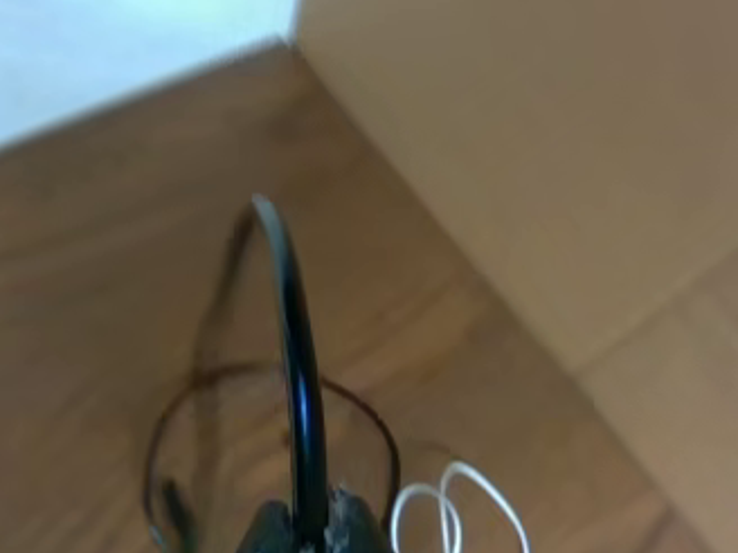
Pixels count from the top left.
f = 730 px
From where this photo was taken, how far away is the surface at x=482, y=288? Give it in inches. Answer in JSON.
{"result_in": 24.7}
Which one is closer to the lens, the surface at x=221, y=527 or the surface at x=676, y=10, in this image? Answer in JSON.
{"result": "surface at x=676, y=10"}
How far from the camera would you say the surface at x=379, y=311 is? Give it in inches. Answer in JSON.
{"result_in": 23.4}
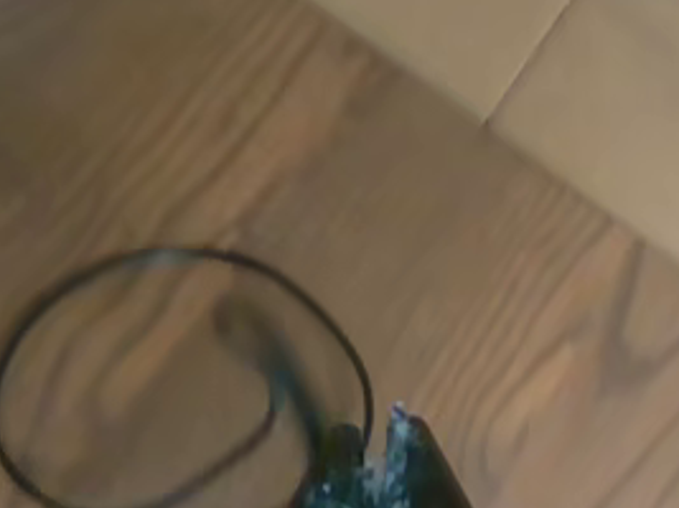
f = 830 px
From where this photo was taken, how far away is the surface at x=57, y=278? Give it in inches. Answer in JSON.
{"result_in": 17.1}
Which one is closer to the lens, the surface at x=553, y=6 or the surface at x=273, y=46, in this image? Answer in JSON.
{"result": "surface at x=553, y=6"}
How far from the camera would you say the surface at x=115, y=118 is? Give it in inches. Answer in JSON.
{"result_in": 18.8}
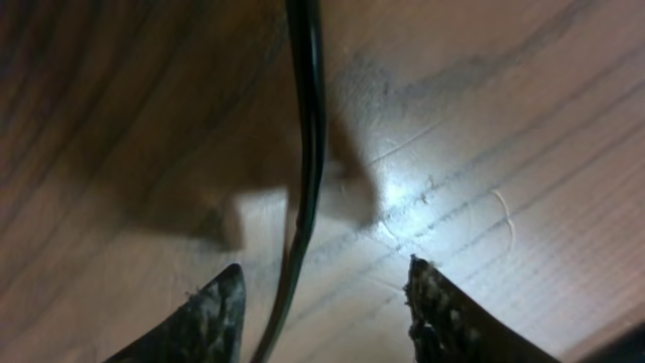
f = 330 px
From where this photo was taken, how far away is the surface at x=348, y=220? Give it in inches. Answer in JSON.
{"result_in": 4.2}
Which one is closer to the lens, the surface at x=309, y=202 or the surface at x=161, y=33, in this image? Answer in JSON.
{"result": "surface at x=161, y=33"}
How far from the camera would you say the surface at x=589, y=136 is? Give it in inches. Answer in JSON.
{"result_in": 4.2}
